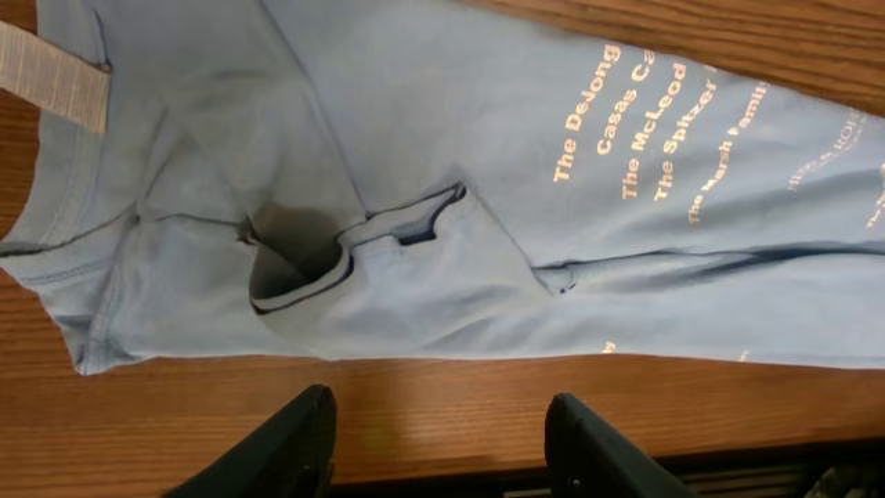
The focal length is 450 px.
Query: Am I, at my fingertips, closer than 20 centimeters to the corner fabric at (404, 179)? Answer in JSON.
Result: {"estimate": true}
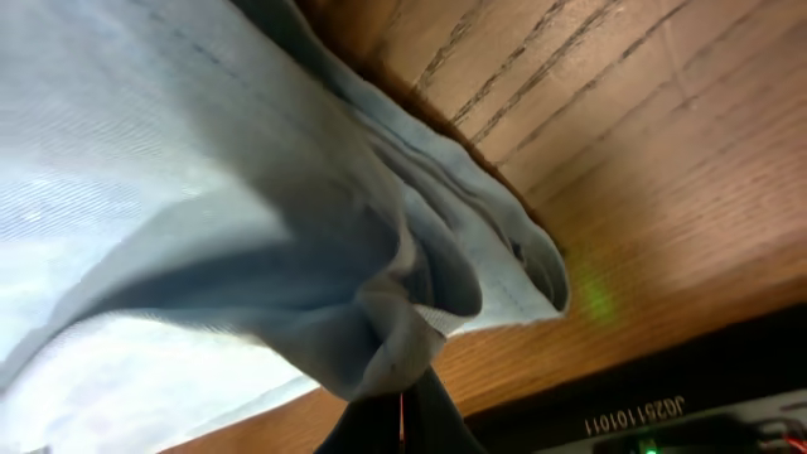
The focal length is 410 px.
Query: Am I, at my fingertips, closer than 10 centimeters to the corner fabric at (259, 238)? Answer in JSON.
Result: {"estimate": true}
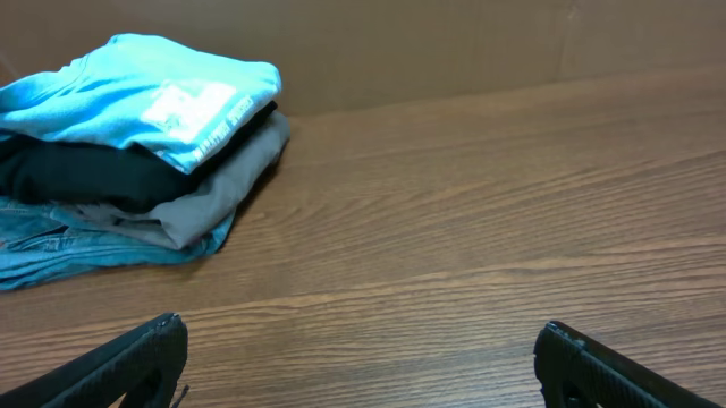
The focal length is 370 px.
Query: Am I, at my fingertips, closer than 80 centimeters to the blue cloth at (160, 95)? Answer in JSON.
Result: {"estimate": true}
